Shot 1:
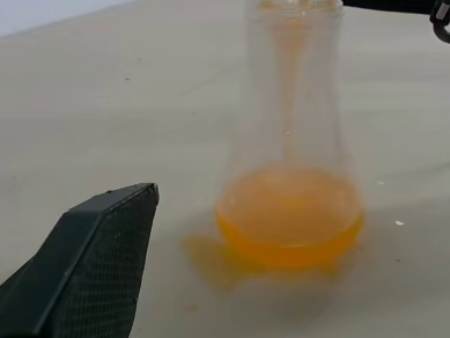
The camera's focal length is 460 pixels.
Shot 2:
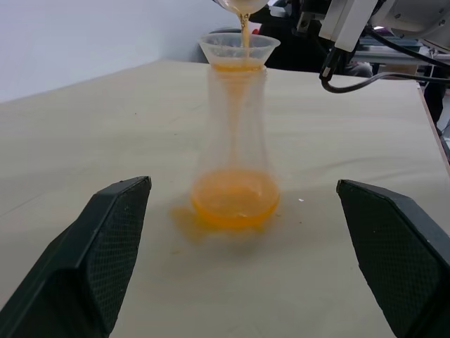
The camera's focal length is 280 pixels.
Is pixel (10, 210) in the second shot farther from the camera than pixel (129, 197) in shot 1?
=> Yes.
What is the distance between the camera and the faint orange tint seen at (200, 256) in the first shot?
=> 23.6 centimeters.
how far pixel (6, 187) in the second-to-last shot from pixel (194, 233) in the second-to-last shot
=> 14.0 centimeters.
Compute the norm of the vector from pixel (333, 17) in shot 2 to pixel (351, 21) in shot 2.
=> 1.4 centimeters.
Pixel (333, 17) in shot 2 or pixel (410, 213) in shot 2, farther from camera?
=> Pixel (333, 17) in shot 2.
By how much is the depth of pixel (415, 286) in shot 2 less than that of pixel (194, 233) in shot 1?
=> 18.9 centimeters.
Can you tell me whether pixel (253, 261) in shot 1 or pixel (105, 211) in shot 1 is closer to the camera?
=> Pixel (105, 211) in shot 1.
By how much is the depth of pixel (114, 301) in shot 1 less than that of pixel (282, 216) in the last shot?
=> 16.5 centimeters.
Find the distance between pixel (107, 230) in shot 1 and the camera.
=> 7.6 centimeters.
